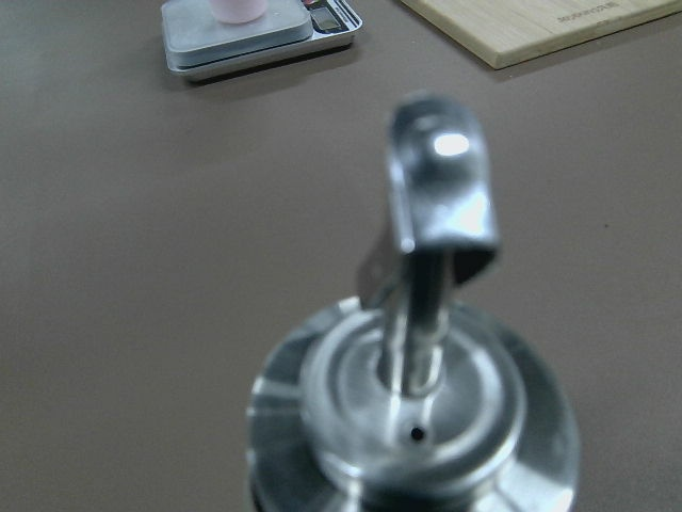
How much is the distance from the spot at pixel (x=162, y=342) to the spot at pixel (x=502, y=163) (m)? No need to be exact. ~0.27m.
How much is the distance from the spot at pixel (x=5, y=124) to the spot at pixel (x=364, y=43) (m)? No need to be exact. ~0.37m.
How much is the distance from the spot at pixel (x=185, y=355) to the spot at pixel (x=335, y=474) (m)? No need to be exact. ~0.20m.
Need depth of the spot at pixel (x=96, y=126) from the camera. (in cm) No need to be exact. ~47cm.
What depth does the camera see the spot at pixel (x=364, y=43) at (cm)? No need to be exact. ~53cm.
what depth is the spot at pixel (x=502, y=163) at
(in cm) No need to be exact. ~37cm.
